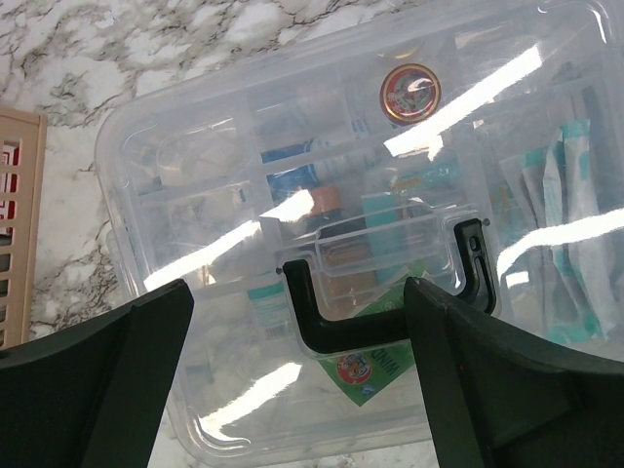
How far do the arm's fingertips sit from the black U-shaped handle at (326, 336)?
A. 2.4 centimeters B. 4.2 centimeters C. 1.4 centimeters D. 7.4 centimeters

A.

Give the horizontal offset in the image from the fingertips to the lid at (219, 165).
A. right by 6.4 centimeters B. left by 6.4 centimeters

B.

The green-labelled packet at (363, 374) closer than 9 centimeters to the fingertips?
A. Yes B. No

A.

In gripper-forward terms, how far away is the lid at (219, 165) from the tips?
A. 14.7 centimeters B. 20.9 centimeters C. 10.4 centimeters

A.

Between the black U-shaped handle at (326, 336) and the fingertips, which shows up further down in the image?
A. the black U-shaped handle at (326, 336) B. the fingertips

A.

